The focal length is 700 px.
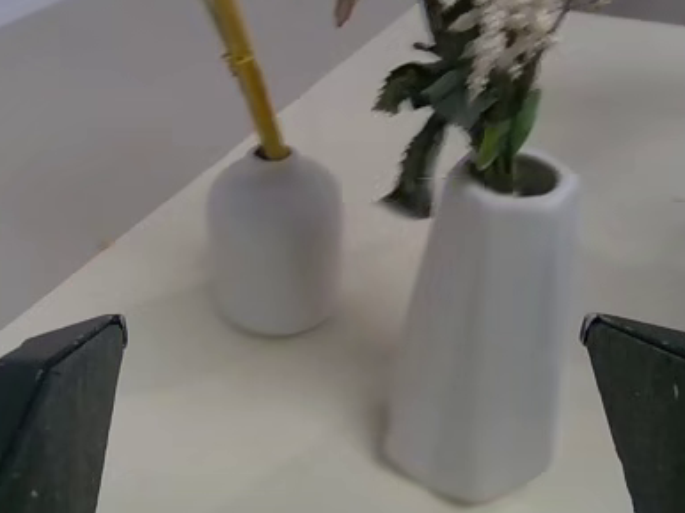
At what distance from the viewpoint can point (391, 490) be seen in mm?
298

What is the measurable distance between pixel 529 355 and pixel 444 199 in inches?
2.62

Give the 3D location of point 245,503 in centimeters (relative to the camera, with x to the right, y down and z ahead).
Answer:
(-4.2, 10.6, 29.1)

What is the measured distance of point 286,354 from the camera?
0.363 metres

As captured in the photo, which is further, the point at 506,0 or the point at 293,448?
the point at 293,448

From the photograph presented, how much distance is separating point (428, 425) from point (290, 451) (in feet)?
0.229

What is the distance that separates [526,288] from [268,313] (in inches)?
6.19

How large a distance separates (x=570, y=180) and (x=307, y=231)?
0.459 feet

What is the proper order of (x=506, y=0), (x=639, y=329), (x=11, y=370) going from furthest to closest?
(x=506, y=0) → (x=639, y=329) → (x=11, y=370)

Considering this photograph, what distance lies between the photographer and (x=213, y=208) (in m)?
0.346

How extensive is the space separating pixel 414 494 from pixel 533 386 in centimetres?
7.3

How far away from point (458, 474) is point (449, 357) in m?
0.057

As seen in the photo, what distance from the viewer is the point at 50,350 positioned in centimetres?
7.8

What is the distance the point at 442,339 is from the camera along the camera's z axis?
26.0cm

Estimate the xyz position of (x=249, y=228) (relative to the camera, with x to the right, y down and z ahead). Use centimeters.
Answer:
(-4.5, -1.3, 33.5)

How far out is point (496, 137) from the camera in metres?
0.228

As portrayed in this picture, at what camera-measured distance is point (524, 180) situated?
0.834ft

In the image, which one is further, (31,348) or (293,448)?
(293,448)

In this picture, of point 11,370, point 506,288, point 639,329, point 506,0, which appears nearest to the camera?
point 11,370

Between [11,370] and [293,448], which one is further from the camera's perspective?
[293,448]

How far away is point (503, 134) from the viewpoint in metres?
0.228

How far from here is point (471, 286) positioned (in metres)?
0.245

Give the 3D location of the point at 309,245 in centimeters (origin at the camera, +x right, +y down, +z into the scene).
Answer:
(-1.7, -0.5, 34.8)
